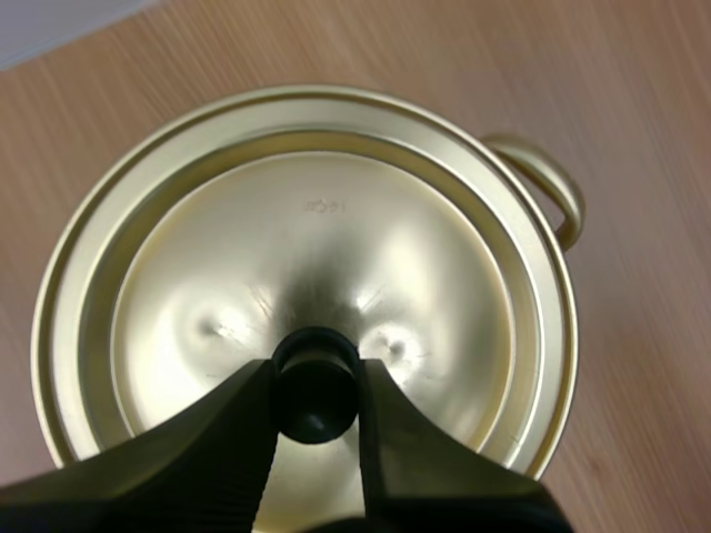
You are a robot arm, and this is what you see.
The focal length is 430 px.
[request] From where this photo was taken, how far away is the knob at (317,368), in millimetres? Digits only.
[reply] 113
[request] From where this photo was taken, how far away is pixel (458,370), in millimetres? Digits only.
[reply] 142
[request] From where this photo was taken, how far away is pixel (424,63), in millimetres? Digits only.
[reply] 227
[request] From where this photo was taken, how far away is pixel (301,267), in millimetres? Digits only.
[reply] 137
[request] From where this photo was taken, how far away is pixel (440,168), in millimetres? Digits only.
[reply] 133
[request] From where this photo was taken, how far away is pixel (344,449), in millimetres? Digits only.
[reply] 137
